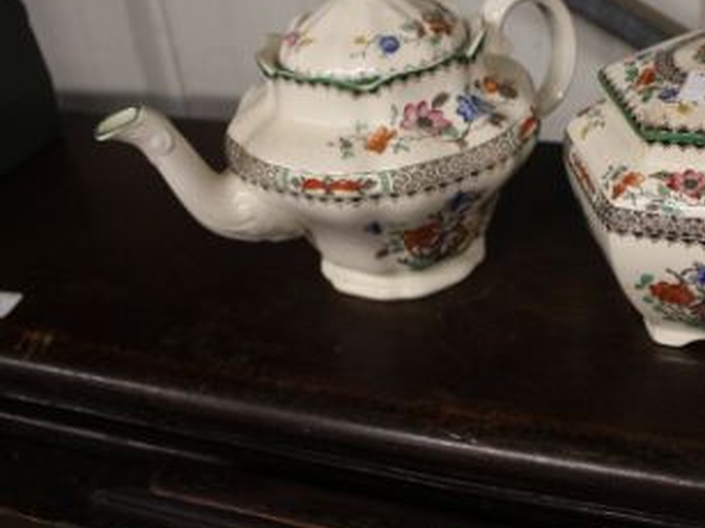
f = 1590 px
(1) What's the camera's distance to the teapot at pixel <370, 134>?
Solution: The camera is 76.8 centimeters from the teapot at pixel <370, 134>.
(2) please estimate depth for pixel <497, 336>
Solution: About 81.1 centimeters from the camera.
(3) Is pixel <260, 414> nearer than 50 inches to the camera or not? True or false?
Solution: true
